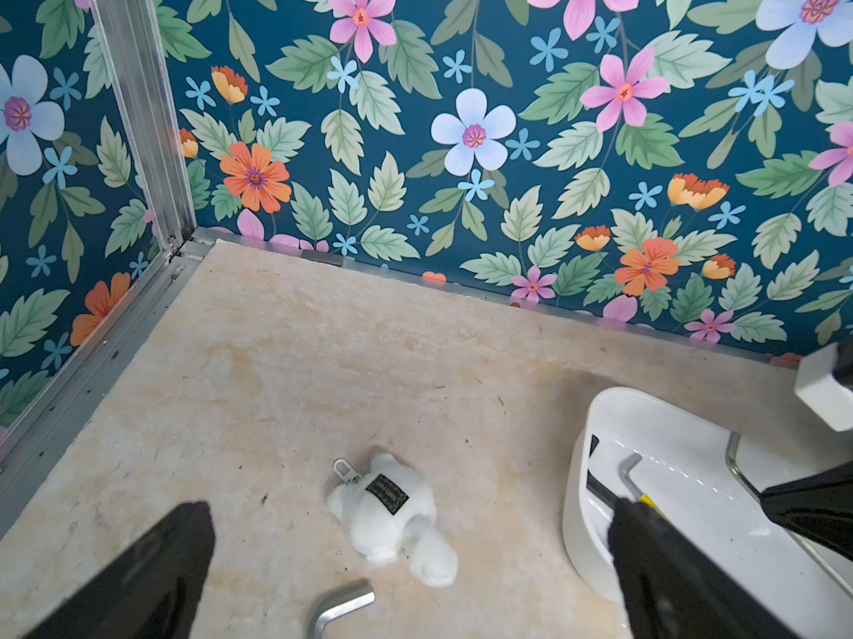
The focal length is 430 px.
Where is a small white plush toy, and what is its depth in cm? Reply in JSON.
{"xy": [382, 505], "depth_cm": 31.5}
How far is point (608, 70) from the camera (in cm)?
40.5
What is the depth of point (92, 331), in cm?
46.7
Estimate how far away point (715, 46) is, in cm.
38.2
